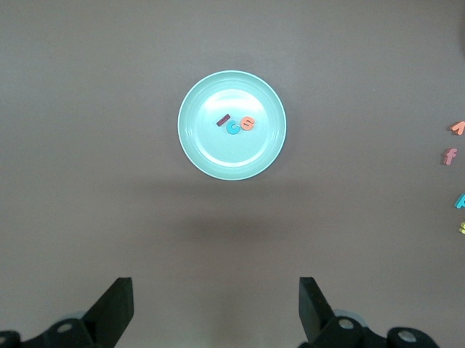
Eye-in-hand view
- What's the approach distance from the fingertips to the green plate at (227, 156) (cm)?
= 38.0
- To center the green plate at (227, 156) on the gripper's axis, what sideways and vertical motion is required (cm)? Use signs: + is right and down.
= (-0.5, -6.9)
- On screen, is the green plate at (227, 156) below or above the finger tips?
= above
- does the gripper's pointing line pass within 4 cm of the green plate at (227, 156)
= no
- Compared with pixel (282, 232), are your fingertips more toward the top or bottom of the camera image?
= bottom
